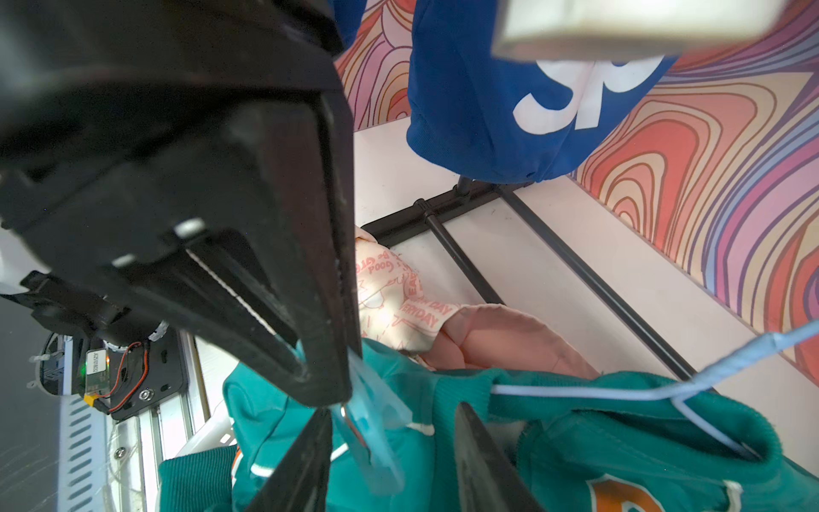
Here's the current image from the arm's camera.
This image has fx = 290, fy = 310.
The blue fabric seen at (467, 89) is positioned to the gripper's right.
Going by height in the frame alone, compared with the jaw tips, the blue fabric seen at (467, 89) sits higher.
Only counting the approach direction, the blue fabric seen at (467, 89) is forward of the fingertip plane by 244 mm.
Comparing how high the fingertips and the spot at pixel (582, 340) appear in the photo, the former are lower.
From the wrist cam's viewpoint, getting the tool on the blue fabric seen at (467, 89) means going up.
